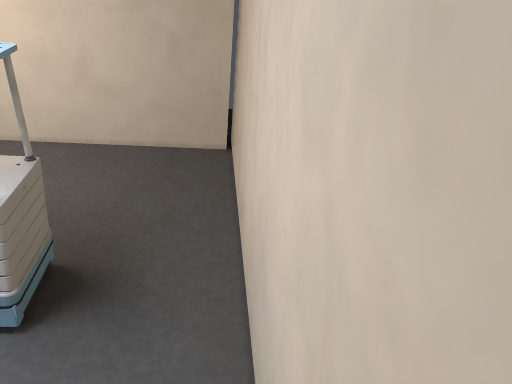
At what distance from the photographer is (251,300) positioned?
2.23 meters

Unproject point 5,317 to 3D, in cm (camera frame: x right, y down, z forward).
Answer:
(-106.9, 53.6, 207.0)

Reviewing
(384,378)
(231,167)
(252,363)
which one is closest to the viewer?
(384,378)

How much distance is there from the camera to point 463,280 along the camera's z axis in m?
0.44

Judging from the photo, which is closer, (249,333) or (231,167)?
(249,333)

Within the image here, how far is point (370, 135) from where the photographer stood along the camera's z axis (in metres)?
0.70

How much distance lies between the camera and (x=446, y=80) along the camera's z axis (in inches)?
18.91

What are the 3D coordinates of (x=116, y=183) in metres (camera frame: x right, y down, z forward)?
(-1.005, -0.061, 3.493)

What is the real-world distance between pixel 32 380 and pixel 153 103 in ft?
8.41

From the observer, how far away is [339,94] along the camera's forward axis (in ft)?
2.84

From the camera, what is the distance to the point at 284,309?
1355 mm

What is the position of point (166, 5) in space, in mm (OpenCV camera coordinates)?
(-679, -1414, 3677)

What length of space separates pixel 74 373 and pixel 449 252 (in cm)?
187.6

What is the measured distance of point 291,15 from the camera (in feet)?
4.59

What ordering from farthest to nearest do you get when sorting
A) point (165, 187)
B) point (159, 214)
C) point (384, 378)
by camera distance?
point (165, 187) → point (159, 214) → point (384, 378)

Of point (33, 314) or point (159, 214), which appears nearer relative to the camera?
point (33, 314)

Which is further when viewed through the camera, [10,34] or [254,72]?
[10,34]

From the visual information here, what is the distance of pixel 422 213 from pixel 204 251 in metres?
2.35

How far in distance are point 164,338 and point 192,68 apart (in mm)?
2399

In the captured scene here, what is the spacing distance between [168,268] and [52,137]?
208.4 centimetres

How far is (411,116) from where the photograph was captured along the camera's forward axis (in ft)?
1.83

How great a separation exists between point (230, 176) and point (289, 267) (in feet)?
8.16

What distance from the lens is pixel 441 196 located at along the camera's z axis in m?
0.48
